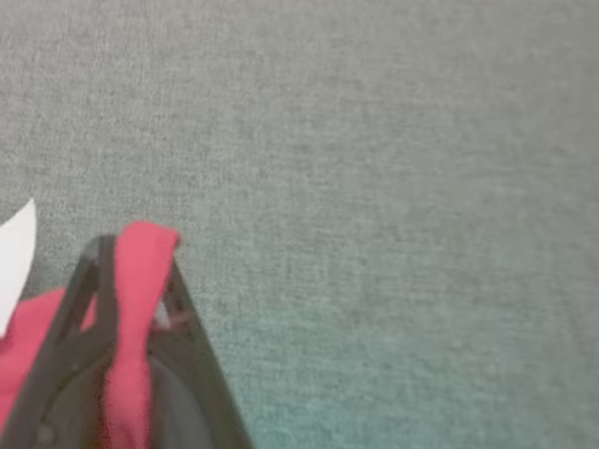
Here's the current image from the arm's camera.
**the depth at the spot at pixel (140, 34)? Use metres.**
Approx. 0.175 meters

**what is distance of the spot at pixel (351, 202) to the camera
Use metres.**
Approx. 0.161 meters

**Need the closer of the spot at pixel (78, 150) and the spot at pixel (520, 120) to the camera.**
The spot at pixel (78, 150)

**Find the distance between the spot at pixel (232, 228) and the camera. Use metres.**
Approx. 0.148 meters

